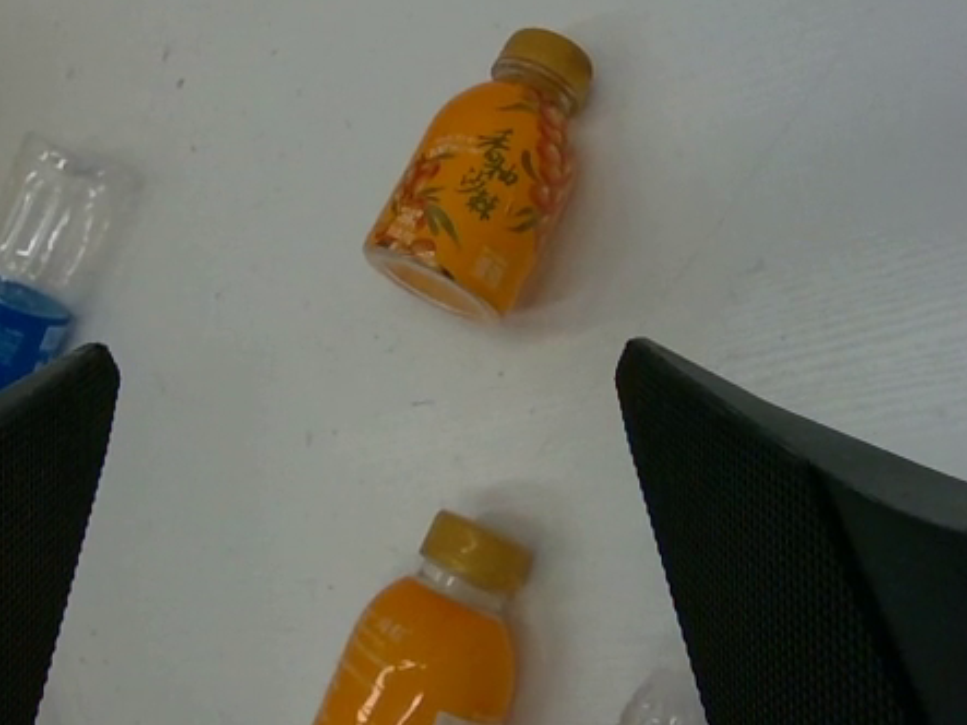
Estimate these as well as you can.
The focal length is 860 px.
How far would my fingertips travel in a straight line to get to the blue-label bottle seen at (9, 289)? Reply in plain English.
Estimated at 15.8 inches.

